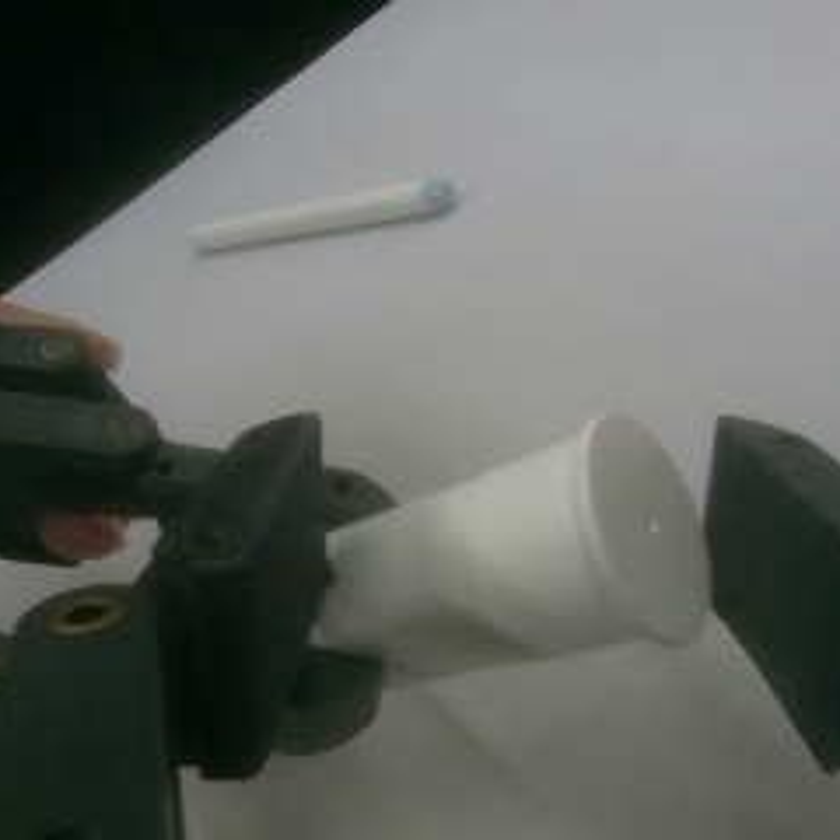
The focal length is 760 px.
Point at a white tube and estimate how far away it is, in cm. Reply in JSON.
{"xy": [540, 565], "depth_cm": 8.3}
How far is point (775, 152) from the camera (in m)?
0.23
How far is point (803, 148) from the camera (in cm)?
21.9
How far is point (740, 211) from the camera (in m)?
0.21
